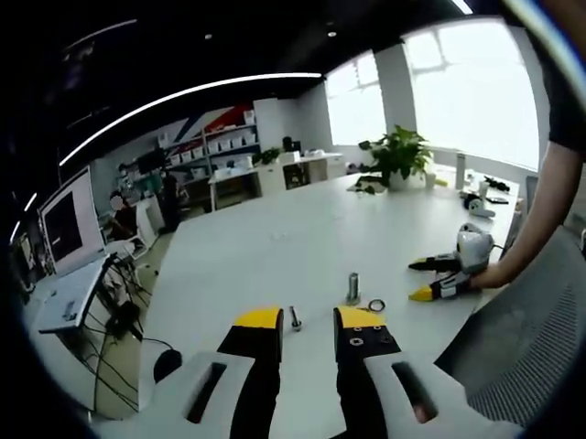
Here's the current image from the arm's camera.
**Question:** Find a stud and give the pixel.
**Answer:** (x=352, y=288)

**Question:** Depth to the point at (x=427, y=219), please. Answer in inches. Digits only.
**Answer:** 24.2

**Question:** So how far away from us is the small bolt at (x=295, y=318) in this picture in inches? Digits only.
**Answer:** 12.1

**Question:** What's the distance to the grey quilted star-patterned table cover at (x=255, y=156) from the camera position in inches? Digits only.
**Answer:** No grey quilted star-patterned table cover in this image

